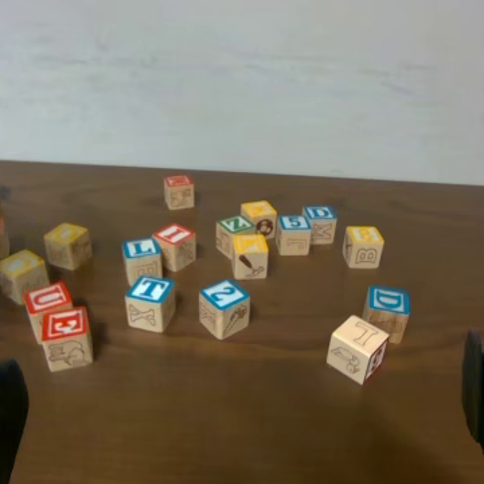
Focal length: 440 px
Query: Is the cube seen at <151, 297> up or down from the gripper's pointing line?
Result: down
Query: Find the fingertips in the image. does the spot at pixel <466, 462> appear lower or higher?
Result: lower
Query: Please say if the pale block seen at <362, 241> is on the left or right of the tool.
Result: right
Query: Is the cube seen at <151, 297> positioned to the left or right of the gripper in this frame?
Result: left
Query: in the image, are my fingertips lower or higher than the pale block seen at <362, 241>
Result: lower
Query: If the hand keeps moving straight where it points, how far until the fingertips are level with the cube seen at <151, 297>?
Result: about 21.1 centimetres
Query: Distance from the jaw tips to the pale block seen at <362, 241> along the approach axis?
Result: about 30.7 centimetres
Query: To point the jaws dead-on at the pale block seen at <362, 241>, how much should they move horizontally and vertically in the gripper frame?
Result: right 11.4 centimetres, down 10.2 centimetres
